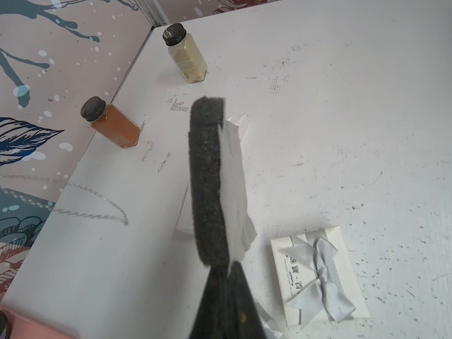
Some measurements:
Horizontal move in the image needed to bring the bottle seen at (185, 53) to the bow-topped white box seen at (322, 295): right.
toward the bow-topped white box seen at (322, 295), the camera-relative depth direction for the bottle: closer
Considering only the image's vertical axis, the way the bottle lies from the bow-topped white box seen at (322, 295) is up.
